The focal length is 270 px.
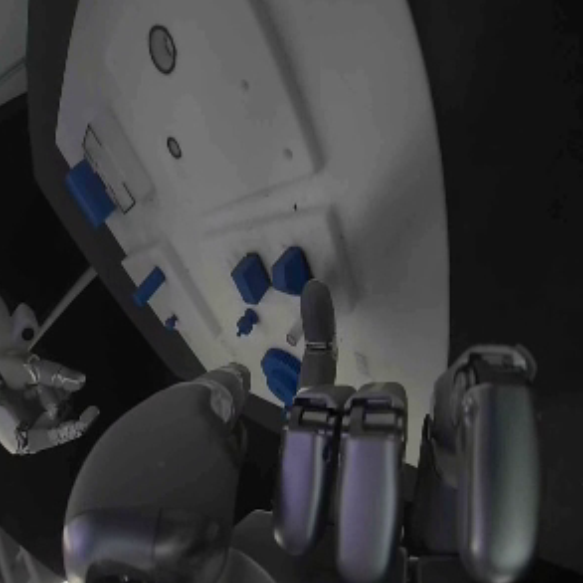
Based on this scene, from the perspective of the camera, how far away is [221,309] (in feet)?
0.87

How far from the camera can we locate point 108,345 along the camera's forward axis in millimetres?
1098

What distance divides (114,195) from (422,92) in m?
0.24

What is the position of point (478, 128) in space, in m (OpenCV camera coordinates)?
(0.069, -0.051, 0.083)

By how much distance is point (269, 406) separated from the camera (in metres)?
0.37

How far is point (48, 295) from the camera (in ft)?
3.02

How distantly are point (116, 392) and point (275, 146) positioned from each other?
1327mm

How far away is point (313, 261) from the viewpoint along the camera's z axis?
0.488ft

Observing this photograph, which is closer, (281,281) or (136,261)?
(281,281)

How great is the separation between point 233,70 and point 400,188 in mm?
81

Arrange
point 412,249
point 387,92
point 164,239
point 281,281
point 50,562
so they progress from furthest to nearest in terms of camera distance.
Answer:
1. point 50,562
2. point 164,239
3. point 281,281
4. point 412,249
5. point 387,92

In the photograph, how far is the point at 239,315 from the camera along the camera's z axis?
0.25m

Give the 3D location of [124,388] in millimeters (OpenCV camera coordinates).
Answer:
(-805, 350, 1105)

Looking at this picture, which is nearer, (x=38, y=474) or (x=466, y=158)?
(x=466, y=158)

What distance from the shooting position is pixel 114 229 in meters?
0.31

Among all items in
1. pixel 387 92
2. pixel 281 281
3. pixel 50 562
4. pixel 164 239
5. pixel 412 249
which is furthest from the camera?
pixel 50 562

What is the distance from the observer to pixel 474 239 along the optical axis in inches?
4.16

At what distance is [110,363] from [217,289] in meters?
1.18

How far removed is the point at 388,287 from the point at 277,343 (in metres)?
0.13

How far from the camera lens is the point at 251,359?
11.62 inches

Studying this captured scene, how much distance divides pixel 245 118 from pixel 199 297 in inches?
7.18

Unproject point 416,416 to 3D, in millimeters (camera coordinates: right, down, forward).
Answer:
(96, 71, 183)

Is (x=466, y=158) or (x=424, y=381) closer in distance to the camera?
(x=466, y=158)
